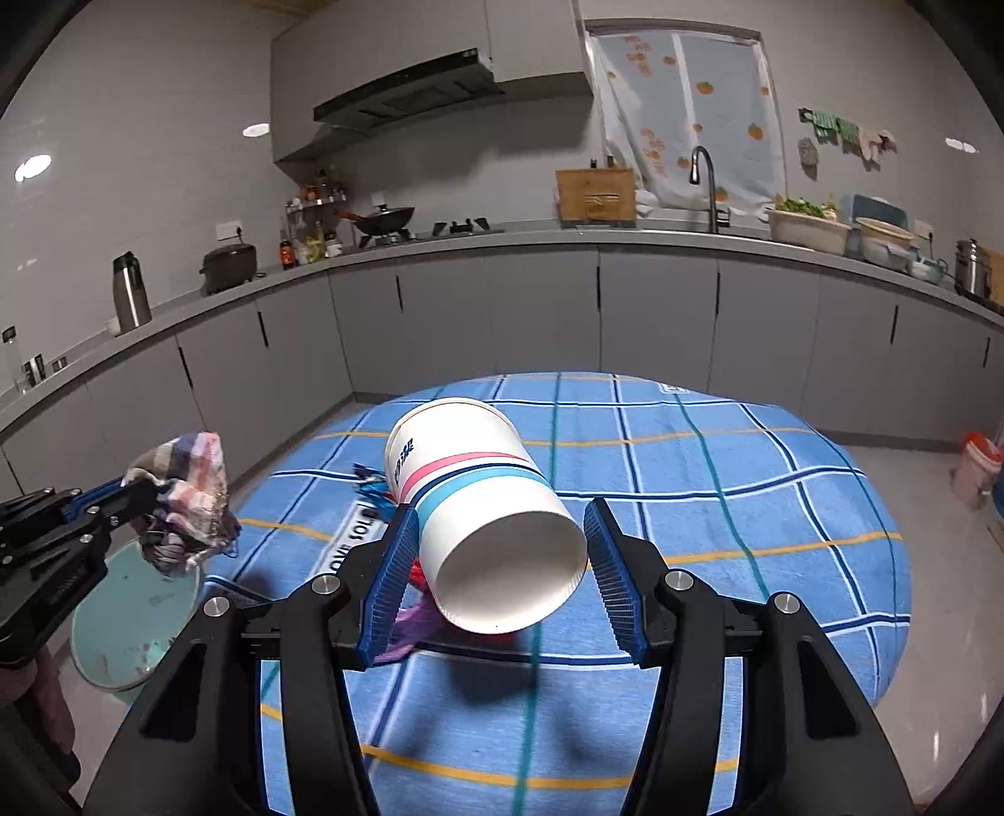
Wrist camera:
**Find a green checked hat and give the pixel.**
not in the image

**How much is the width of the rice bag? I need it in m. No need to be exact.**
rice bag not found

